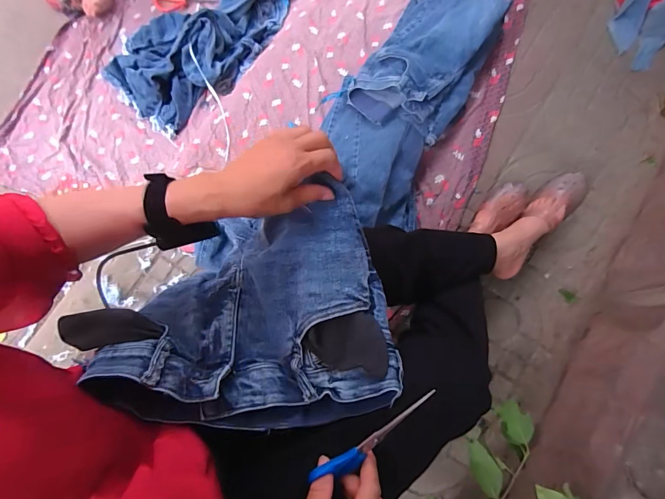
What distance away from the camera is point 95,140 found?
1088 millimetres

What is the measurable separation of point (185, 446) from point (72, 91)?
48.72 inches

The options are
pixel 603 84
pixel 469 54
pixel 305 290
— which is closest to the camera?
pixel 305 290

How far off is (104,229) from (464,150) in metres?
0.811

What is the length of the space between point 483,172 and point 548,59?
39.8cm

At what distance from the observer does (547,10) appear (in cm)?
102.7

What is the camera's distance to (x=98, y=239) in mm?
368

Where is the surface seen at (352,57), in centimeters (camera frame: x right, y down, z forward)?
(5.4, -52.6, 100.2)

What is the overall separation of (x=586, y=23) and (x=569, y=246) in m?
0.671

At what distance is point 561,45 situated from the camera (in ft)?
3.268

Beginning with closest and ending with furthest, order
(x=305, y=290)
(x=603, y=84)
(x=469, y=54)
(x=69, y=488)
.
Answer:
(x=69, y=488)
(x=305, y=290)
(x=469, y=54)
(x=603, y=84)

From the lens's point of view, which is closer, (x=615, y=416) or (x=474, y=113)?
(x=615, y=416)

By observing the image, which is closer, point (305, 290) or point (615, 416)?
point (305, 290)

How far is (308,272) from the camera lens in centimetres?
42.8

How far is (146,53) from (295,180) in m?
1.027

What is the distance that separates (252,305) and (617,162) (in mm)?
968

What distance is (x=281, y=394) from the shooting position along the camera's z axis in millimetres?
412

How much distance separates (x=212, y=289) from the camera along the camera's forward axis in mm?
482

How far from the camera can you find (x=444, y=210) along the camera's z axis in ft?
2.890

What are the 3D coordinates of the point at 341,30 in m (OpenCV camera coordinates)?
(0.025, -0.605, 1.009)

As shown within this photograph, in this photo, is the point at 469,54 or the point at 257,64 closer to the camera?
the point at 469,54

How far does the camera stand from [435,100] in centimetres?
83.9

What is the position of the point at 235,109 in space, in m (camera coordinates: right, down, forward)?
(-0.264, -0.380, 0.996)
